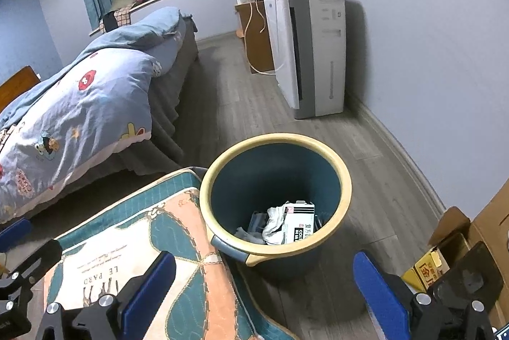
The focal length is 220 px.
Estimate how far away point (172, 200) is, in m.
0.417
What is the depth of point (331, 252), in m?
0.548
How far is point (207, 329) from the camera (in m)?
0.262
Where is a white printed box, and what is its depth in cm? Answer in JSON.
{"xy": [299, 226], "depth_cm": 47.4}
